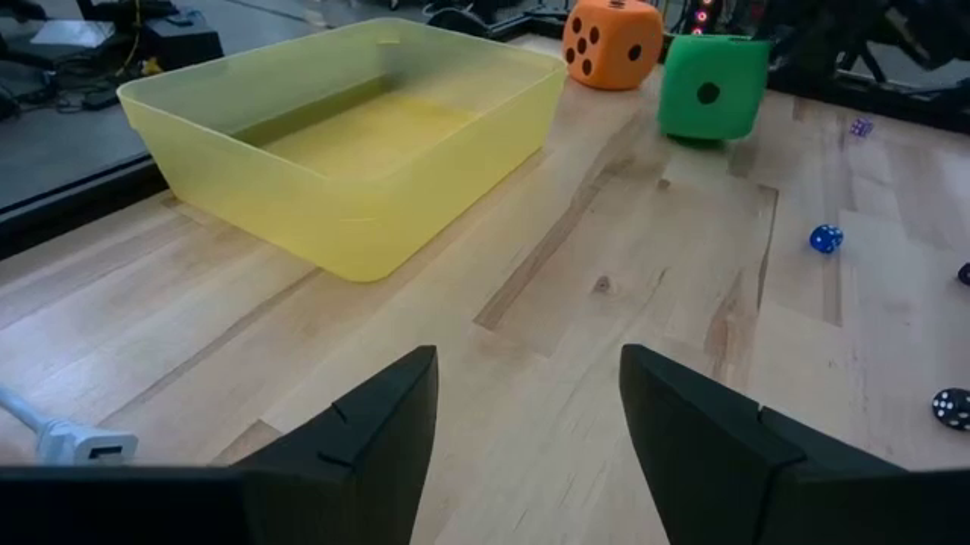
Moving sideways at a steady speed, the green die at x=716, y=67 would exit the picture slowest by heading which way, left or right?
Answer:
left
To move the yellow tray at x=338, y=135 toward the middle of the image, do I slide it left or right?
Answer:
right
